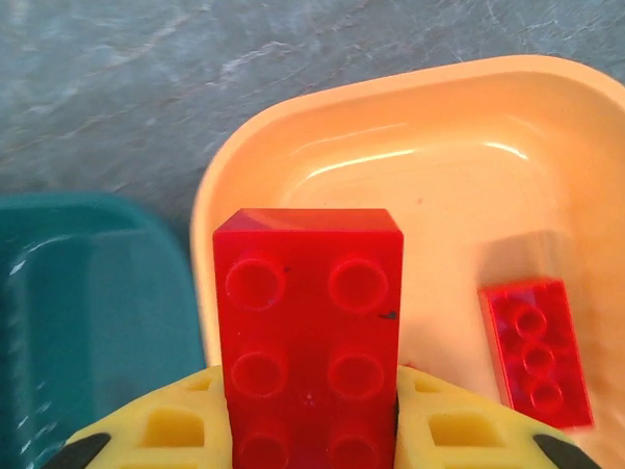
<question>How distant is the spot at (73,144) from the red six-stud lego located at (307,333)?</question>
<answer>231 millimeters</answer>
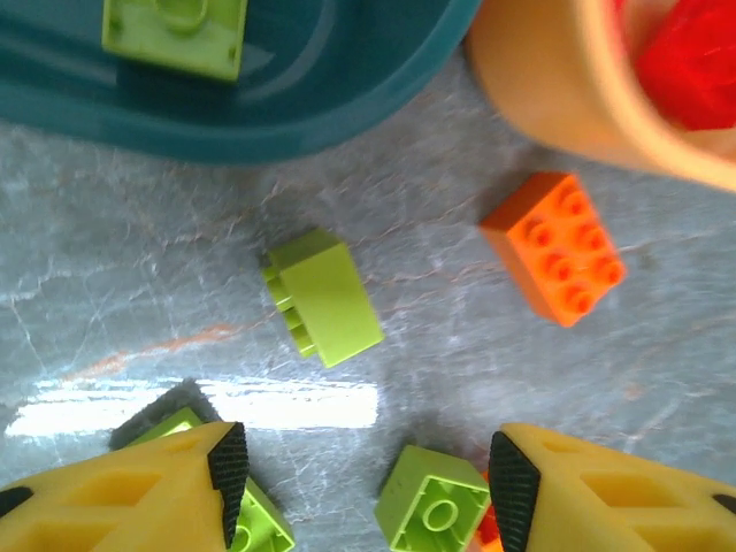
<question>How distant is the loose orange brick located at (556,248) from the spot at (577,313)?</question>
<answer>26 millimeters</answer>
